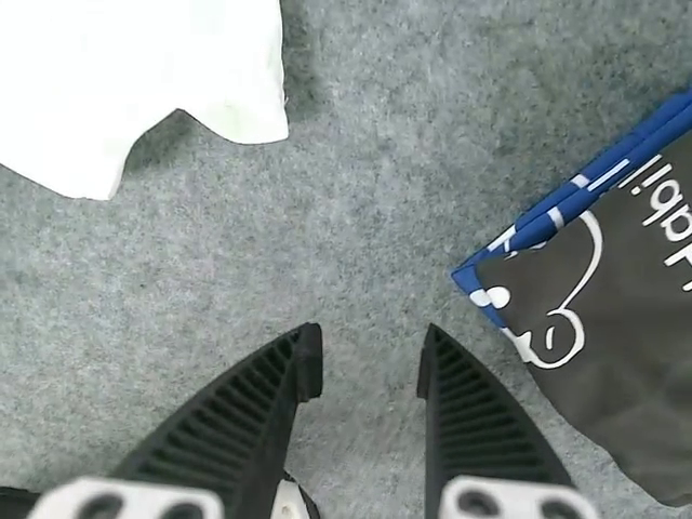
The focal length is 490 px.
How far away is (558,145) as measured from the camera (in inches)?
8.84

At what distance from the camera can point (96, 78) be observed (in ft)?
0.68

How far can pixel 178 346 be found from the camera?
0.25m

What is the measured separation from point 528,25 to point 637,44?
5.0 cm

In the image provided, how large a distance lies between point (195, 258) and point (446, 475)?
0.606 feet

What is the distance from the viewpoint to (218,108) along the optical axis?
0.21 m

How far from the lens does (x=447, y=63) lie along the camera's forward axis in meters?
0.21

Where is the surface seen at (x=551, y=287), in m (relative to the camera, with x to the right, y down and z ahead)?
(0.085, 0.012, 0.213)

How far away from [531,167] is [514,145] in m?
0.01

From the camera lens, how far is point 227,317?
0.25 m

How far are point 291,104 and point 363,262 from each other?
0.08 m

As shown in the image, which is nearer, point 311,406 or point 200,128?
point 200,128

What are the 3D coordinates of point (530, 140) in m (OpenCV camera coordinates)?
(0.079, -0.055, 0.224)

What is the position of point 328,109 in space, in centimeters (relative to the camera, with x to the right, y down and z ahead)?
(-1.3, -6.7, 21.7)

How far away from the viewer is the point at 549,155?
0.23m

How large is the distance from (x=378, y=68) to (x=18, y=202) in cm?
17.6

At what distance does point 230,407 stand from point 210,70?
0.16 meters

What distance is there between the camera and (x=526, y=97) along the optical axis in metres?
0.22

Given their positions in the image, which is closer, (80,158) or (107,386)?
(80,158)

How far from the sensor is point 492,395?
0.335ft

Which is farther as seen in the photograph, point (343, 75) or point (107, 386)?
point (107, 386)
